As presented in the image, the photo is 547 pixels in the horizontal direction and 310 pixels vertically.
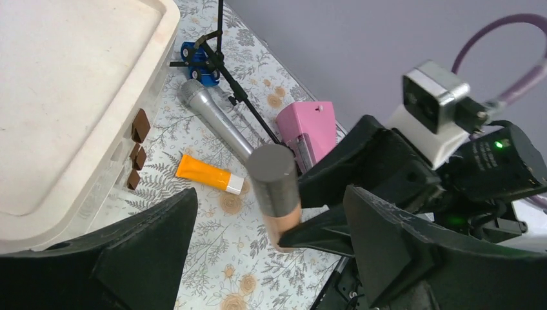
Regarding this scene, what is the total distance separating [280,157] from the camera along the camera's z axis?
0.563 ft

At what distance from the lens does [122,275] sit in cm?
7.4

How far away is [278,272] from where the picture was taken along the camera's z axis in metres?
0.492

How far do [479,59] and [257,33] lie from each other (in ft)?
1.828

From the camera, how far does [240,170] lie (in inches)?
21.44

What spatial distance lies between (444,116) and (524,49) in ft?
1.620

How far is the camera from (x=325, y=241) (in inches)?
9.02

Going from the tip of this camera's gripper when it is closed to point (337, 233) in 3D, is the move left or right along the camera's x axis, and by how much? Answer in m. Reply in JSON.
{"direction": "right", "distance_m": 0.053}

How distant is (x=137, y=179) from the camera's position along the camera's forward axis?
0.409 m

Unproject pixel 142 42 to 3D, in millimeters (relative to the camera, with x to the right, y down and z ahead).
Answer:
(-131, -114, 272)

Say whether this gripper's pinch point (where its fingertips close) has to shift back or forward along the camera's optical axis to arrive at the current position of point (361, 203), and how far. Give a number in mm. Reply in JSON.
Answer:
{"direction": "back", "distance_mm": 30}

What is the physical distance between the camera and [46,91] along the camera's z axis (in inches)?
8.44

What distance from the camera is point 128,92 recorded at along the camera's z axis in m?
0.237

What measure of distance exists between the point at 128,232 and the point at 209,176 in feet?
1.359

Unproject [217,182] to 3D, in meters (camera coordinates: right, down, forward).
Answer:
(-0.101, 0.043, 0.492)

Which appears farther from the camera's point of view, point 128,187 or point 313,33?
point 313,33

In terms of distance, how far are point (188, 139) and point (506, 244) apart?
1.599ft

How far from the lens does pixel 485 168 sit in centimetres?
23.4

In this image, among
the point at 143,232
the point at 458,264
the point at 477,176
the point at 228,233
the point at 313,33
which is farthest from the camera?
the point at 313,33

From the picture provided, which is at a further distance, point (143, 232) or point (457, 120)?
point (457, 120)

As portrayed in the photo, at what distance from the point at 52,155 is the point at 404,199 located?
25.6cm

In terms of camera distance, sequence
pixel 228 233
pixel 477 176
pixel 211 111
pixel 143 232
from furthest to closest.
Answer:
pixel 211 111, pixel 228 233, pixel 477 176, pixel 143 232

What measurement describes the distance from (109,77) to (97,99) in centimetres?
2.6

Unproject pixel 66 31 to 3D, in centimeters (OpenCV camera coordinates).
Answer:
(-18.4, -11.1, 24.2)

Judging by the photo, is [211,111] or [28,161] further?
[211,111]

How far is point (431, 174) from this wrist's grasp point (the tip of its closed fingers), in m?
0.125

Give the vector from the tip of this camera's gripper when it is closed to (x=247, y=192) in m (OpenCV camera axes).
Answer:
(-0.050, 0.046, 0.382)
